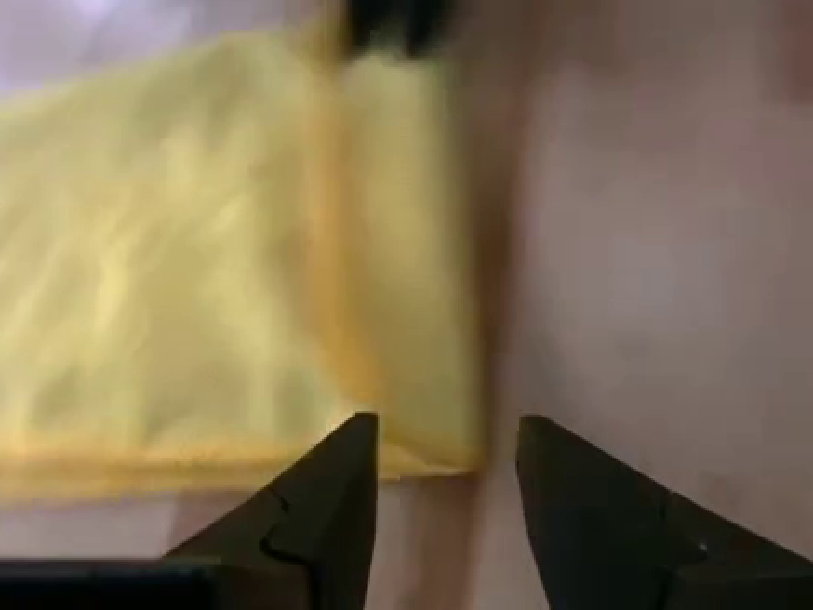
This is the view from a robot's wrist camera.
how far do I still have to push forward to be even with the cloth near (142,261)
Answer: approx. 9.1 cm
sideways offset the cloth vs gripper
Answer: 9.4 cm left
